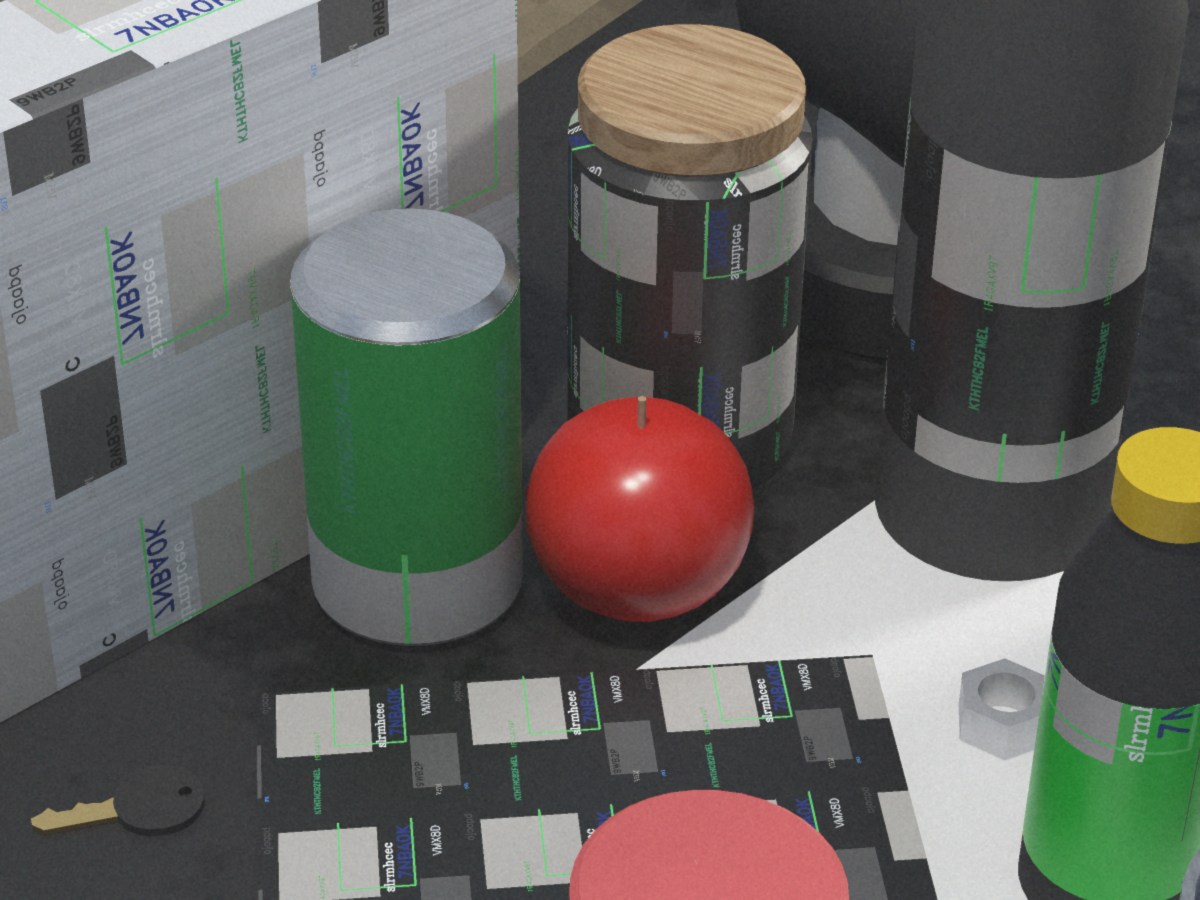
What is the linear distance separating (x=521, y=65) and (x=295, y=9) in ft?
7.033

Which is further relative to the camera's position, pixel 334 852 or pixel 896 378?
pixel 896 378

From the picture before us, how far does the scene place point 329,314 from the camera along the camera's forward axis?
2.588 ft

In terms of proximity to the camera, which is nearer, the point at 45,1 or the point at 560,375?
the point at 45,1

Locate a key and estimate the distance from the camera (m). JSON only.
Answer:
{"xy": [137, 804], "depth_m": 0.801}

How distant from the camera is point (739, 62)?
866 millimetres

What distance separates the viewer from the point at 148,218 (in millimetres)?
776

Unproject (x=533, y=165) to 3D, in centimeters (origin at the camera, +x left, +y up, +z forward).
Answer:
(2.6, 10.9, 107.6)

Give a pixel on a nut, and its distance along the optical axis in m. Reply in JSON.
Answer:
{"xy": [995, 723], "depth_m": 0.814}

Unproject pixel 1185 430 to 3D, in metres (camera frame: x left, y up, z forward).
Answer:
(-0.147, 0.005, 0.704)

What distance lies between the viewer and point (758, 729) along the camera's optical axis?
809 mm

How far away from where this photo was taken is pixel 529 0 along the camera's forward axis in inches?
118.58

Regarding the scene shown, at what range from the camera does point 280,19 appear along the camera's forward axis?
0.775m

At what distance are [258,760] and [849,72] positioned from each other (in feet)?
1.005

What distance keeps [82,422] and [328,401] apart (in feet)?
0.229

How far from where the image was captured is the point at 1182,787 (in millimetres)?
730

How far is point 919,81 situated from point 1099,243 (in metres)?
0.070

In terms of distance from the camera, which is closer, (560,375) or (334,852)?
(334,852)

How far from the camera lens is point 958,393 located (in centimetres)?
84.4
